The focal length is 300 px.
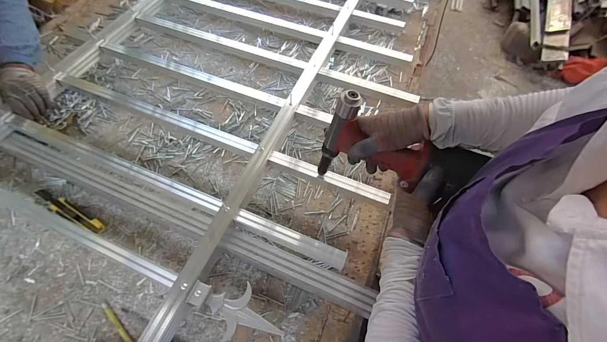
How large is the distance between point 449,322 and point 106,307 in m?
0.533

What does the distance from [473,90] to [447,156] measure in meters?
1.635

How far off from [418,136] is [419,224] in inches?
4.77

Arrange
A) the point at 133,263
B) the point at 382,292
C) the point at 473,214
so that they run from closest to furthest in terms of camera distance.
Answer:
1. the point at 473,214
2. the point at 382,292
3. the point at 133,263

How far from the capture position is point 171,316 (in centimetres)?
44.6

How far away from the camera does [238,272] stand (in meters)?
0.556

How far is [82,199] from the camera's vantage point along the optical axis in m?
0.610

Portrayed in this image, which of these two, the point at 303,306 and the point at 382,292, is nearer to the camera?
the point at 382,292

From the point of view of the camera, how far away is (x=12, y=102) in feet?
2.017

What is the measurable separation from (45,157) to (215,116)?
1.157 ft

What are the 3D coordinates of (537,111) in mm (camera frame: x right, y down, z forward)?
(290, -73, 377)

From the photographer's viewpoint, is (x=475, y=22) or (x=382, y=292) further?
(x=475, y=22)

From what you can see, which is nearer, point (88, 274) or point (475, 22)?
point (88, 274)

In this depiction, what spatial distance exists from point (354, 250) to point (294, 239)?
5.25 inches

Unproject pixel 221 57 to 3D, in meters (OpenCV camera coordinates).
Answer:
(-0.235, -0.324, 0.867)

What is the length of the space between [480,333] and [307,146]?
1.813ft

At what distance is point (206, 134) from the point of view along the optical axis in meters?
0.633

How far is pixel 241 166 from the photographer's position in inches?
26.86

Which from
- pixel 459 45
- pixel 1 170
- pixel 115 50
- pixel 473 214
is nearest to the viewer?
pixel 473 214

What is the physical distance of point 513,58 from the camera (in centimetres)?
192.7

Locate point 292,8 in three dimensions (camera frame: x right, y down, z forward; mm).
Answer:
(-36, -520, 973)

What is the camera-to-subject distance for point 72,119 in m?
0.710

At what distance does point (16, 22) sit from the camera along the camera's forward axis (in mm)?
668
